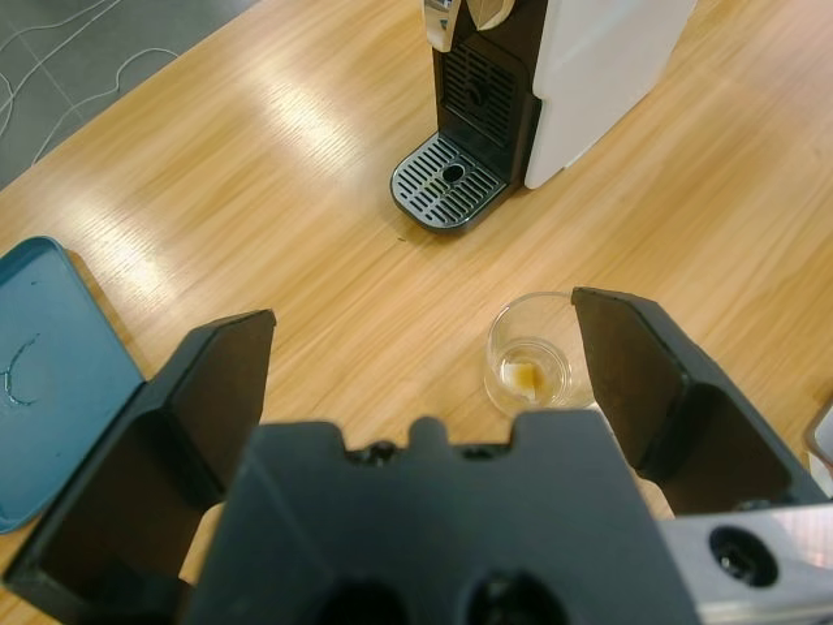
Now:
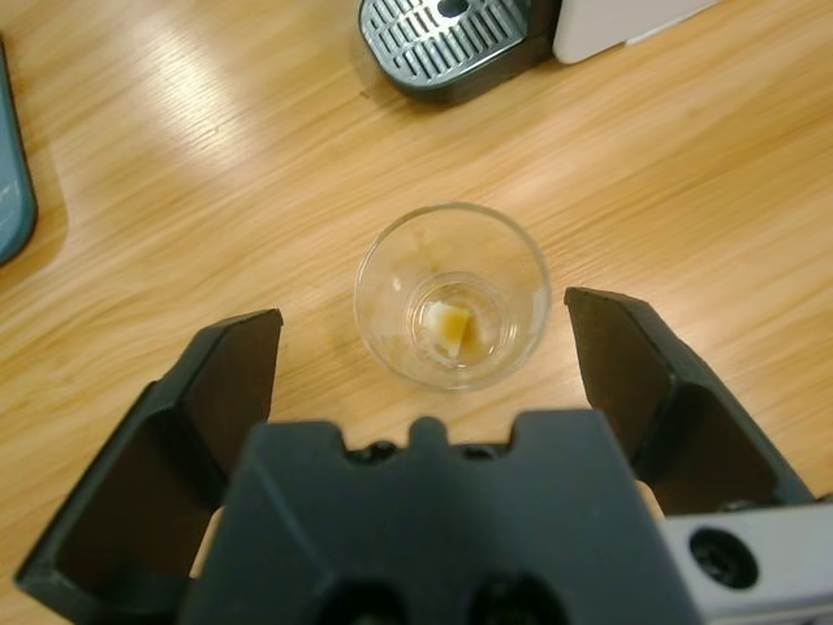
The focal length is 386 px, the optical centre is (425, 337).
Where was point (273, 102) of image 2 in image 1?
[336, 259]
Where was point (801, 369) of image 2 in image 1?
[758, 337]
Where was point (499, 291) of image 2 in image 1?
[545, 344]
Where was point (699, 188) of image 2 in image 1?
[646, 243]
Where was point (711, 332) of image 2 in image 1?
[693, 331]
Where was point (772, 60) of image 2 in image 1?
[658, 153]
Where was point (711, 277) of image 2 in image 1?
[677, 296]
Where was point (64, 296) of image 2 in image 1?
hidden
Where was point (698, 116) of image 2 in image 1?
[626, 200]
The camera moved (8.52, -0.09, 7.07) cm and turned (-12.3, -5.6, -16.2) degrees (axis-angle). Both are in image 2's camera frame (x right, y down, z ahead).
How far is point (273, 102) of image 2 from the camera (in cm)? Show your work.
In image 1: (336, 259)
Lens distortion: small
With the camera's turn undone = (336, 259) rotated by (12.3, 5.6, 16.2) degrees = (408, 152)
Shift in x = 408 - 273 = 135 px
Pixels from centre = 408 - 425 = -17 px
Depth = (focal length * move right - pixels from centre * move ahead) / shift = (386 * 8.52 - (-17) * 7.07) / 135 = (3288.72 - (-120.19)) / 135 = 3408.91 / 135 = 25.3 cm
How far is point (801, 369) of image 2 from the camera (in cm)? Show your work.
In image 1: (758, 337)
Lens distortion: small
With the camera's turn undone = (758, 337) rotated by (12.3, 5.6, 16.2) degrees = (825, 359)
Shift in x = 825 - 801 = 24 px
Pixels from centre = 825 - 425 = 400 px
Depth = (focal length * move right - pixels from centre * move ahead) / shift = (386 * 8.52 - 400 * 7.07) / 24 = (3288.72 - 2828) / 24 = 460.72 / 24 = 19.2 cm
